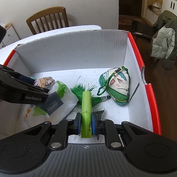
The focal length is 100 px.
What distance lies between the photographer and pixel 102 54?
0.222m

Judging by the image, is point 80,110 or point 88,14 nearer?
point 80,110

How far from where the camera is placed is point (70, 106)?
18.8cm

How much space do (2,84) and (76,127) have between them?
3.57 inches

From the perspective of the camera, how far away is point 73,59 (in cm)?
23.9

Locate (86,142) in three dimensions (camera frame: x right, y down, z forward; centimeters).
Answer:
(-0.3, 10.1, 17.4)

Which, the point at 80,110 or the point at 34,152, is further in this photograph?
the point at 80,110

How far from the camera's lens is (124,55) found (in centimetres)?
21.8

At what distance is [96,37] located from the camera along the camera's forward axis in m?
0.187

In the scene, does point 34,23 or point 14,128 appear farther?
point 34,23

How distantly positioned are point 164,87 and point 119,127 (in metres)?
1.305

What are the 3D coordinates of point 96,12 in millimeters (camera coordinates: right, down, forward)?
(94, -828, 873)

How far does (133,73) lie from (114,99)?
0.209 feet

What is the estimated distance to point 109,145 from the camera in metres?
0.056

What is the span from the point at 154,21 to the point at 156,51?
157.7 centimetres

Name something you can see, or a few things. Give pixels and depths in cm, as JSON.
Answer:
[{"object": "thin dark stick", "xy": [134, 92], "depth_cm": 16.2}, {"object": "green-and-cream fabric sachet", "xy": [115, 90], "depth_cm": 18.1}, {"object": "wooden chair", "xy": [52, 12], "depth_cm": 73.7}, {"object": "white corrugated cardboard box", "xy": [73, 54], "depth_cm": 22.7}, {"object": "lime-green tube", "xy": [86, 109], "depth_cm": 14.2}]

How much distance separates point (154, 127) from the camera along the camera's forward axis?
8.5 cm

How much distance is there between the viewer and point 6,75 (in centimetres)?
11.8
